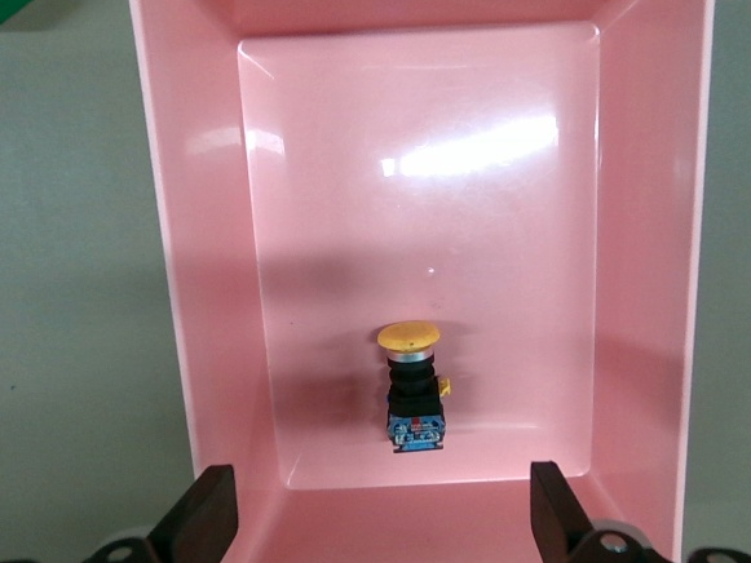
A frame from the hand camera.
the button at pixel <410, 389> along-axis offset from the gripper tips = 14 cm.
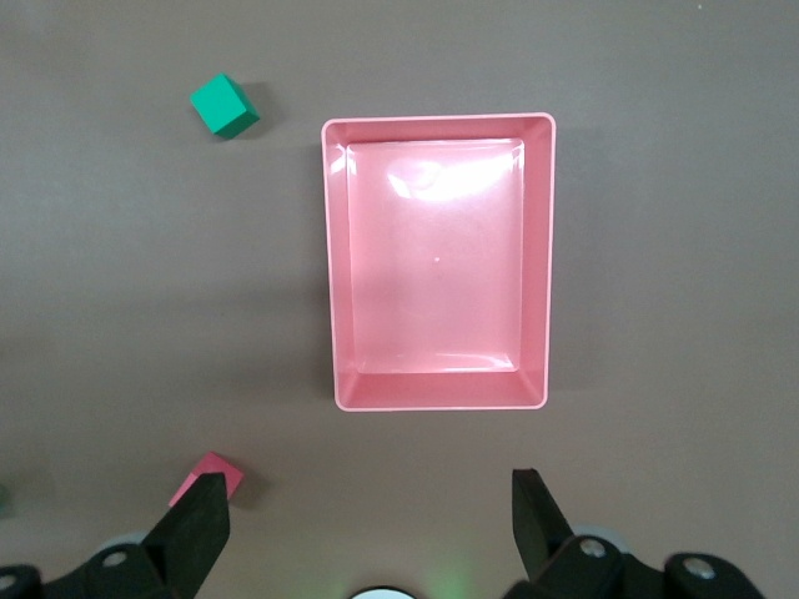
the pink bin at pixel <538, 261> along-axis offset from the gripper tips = 39 cm.
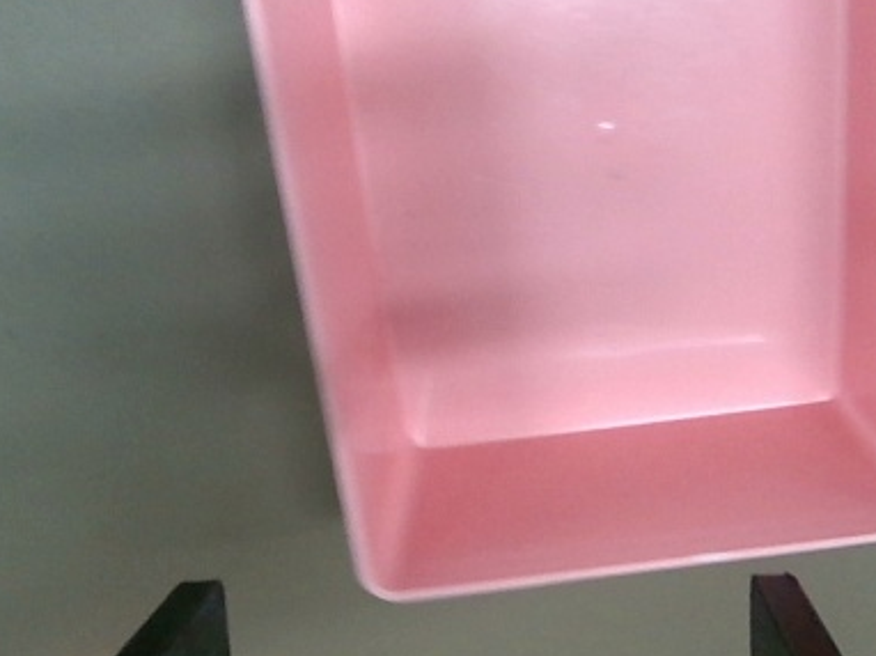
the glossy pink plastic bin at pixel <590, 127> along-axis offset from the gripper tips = 24 cm.
